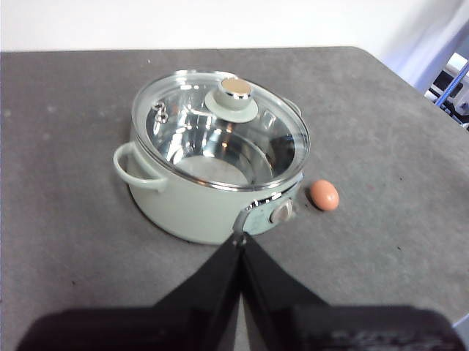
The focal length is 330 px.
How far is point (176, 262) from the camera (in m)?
0.436
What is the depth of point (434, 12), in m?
1.190
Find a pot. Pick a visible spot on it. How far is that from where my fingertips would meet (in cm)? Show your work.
Where the fingertips would meet: pixel (239, 243), depth ≈ 13.3 cm
Pot: pixel (198, 197), depth ≈ 37.0 cm
Ahead = object depth − fingertip depth = 37.0 − 13.3 = 23.7 cm
Right of the fingertips ≈ -4.6 cm
Down from the fingertips ≈ -0.3 cm
Straight-line distance = √(ahead² + right² + down²) = √(23.7² + (-4.6)² + (-0.3)²) = 24.1 cm
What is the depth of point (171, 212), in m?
0.402
